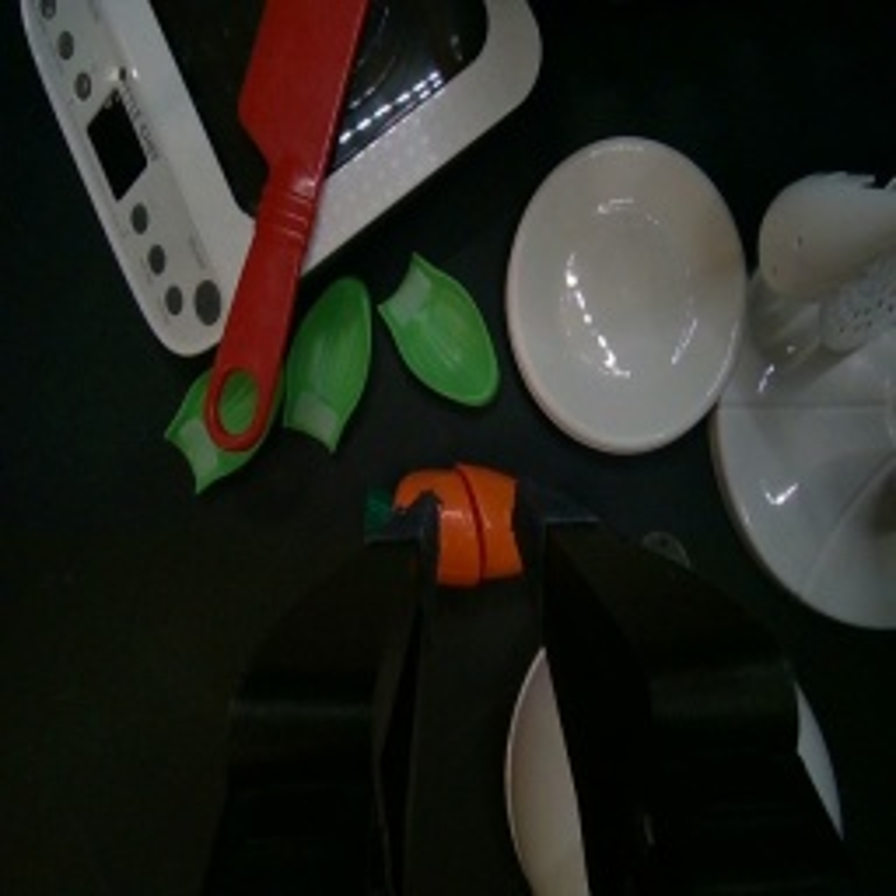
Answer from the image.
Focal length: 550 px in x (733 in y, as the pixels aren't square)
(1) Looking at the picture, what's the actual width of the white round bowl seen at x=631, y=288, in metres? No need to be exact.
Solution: Something like 0.10 metres.
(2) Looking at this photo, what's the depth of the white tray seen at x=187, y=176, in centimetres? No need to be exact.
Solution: Approximately 23 centimetres.
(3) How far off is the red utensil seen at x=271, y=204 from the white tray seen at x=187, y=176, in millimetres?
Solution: The distance is about 43 millimetres.
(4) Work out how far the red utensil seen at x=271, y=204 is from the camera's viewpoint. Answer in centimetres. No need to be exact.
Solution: The depth is 21 centimetres.
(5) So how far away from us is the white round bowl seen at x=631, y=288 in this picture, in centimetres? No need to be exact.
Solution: That's 23 centimetres.
